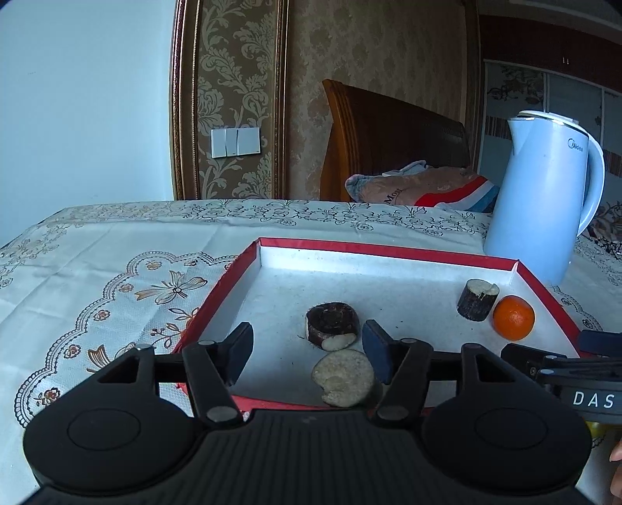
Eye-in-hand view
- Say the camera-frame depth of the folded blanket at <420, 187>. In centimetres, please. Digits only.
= 110.8
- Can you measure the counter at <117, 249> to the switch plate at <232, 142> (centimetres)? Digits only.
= 59.3
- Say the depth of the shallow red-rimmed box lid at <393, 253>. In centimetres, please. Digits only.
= 30.1
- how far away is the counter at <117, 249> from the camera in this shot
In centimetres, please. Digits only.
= 34.9
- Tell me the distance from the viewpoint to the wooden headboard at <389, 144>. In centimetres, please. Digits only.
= 128.0
